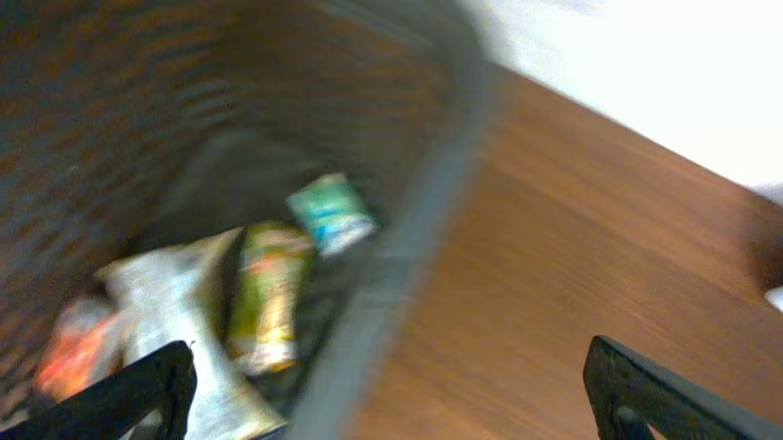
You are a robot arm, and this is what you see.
(1) If someone blew on the grey basket at (189, 104) from the side facing the middle of the photo, which way would it drift in the image, left or right?
A. right
B. left
Solution: B.
(2) If this picture were projected onto a screen, which side would the grey basket at (189, 104) be on for the audience in front: right or left?
A. right
B. left
Solution: B.
